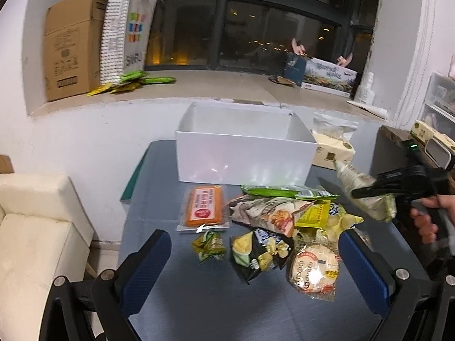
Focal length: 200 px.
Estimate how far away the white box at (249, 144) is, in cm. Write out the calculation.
Real size ≈ 27.3 cm
Edge pixels: (176, 141), (316, 147)
Size in pixels = sqrt((316 - 176)^2 + (147 - 141)^2) = 140 px
Distance from the camera = focal length * real size / size in pixels = 200 * 27.3 / 140 = 39.0 cm
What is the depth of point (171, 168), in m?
0.440
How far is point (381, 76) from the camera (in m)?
0.726
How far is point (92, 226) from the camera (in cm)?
66.6
